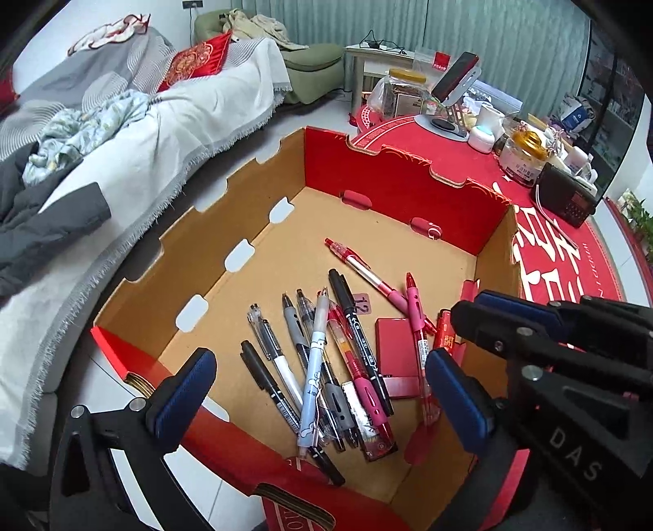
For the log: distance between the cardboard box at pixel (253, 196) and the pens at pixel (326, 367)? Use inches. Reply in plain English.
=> Somewhere around 7 in.
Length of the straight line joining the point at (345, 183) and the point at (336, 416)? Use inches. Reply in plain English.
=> Roughly 10 in in a straight line.
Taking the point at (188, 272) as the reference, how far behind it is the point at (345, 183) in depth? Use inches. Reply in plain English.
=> My estimate is 3 in.
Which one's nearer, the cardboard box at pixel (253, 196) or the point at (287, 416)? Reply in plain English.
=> That's the point at (287, 416).
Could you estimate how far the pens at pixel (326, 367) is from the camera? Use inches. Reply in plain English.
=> It's about 7 in away.
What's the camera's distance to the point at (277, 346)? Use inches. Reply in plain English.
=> Somewhere near 8 in.
